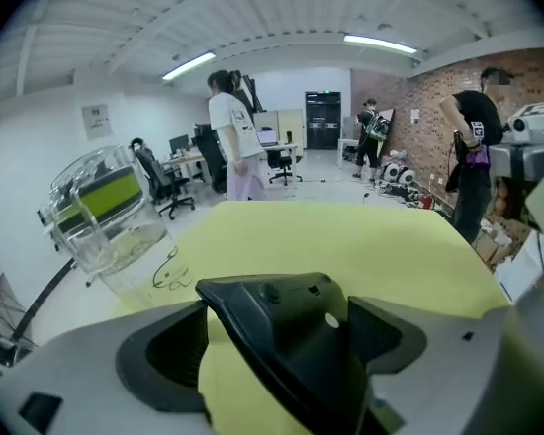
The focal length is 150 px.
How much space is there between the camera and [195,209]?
7.733ft

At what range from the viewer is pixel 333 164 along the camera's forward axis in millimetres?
4023

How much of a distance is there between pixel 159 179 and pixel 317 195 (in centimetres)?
237.9

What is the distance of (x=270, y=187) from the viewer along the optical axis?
2.818m

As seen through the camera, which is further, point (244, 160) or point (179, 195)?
point (179, 195)

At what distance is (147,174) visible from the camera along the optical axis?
1.822 m

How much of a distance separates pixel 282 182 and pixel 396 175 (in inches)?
97.50

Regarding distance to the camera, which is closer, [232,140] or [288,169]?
[232,140]

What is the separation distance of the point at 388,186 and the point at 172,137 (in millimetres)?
4877

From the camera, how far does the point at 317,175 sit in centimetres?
322.5

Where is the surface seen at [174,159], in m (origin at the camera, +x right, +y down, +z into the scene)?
(-2.029, -1.215, 2.727)

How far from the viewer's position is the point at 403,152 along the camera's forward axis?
8.656ft

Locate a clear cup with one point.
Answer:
[108,223]

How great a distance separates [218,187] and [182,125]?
3.250m

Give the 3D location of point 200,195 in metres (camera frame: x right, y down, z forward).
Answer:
(-1.492, -0.470, 2.948)

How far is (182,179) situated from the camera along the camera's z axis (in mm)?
2090

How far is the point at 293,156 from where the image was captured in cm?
203.7

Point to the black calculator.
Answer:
[296,357]

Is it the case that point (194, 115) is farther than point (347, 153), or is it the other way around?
point (347, 153)
